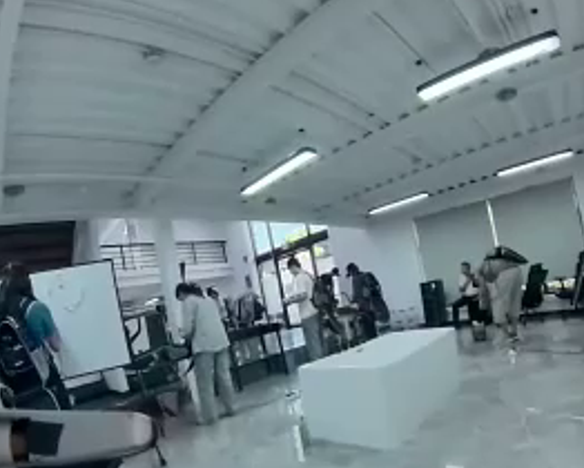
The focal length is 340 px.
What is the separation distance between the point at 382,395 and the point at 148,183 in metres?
3.556

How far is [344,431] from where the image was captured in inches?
79.27

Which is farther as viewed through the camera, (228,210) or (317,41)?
(228,210)

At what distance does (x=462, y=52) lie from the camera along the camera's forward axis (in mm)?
2766

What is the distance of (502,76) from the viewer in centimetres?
307.1

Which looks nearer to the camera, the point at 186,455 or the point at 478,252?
the point at 186,455

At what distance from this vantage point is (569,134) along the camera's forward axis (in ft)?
13.777

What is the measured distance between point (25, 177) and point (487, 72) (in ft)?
12.695

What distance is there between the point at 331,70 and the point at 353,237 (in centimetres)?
342.0

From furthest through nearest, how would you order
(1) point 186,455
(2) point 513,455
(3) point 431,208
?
1. (3) point 431,208
2. (1) point 186,455
3. (2) point 513,455

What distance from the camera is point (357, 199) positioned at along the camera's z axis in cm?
571.9

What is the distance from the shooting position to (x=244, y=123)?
11.356 ft

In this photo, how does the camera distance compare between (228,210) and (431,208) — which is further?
(431,208)

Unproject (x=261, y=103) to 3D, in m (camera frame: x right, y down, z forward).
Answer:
(-0.275, -1.228, 3.197)

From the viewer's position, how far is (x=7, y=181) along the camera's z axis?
8.269ft

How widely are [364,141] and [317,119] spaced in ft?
2.777

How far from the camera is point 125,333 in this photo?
8.156 ft

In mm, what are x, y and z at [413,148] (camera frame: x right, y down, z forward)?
(1664, -1239, 4656)

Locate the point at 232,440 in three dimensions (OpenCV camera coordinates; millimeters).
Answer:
(-511, 1704, 2414)

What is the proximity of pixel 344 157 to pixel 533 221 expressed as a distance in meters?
3.464

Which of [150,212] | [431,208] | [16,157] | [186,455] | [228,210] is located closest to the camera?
[186,455]

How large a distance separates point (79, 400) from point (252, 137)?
3804mm

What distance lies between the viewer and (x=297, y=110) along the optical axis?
3.419 m
